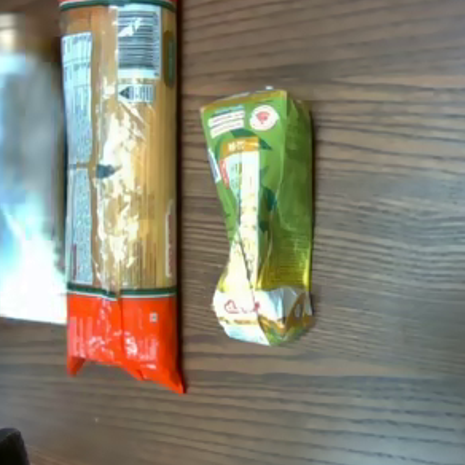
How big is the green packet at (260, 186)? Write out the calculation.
True span ≈ 13.9 cm
Opposite edges: (254, 92), (271, 345)
Span in pixels = √((271 - 254)² + (345 - 92)²) = 254 px
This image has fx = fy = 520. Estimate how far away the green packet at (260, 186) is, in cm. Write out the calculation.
Depth = focal length × true span / span in pixels = 520 × 13.9 / 254 = 28.5 cm
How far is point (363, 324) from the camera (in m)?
0.303
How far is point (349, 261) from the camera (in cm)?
30.4
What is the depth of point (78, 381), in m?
0.396
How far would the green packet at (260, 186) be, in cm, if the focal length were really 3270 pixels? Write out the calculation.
Depth = focal length × true span / span in pixels = 3270 × 13.9 / 254 = 178.9 cm
